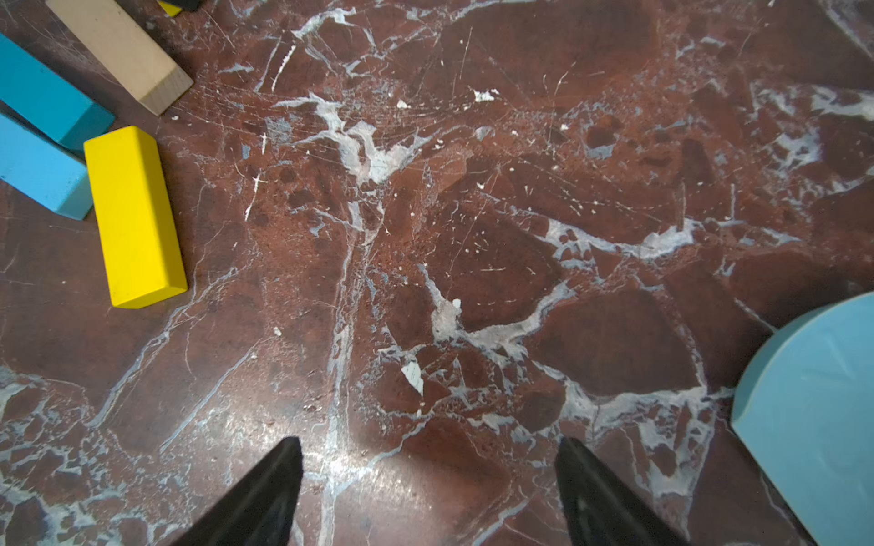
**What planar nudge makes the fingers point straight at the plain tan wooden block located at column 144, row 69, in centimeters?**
16.7 cm left and 10.8 cm up

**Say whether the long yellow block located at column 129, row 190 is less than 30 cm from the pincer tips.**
Yes

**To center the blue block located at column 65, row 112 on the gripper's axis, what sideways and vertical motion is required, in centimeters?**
20.8 cm left and 8.7 cm up

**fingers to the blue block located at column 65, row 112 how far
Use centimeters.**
About 26.0 cm

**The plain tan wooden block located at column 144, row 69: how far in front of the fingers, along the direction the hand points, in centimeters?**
About 14.5 cm

